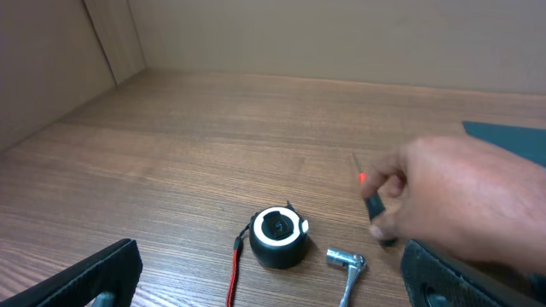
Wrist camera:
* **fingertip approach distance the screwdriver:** 16.9 cm
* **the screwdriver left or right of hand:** right
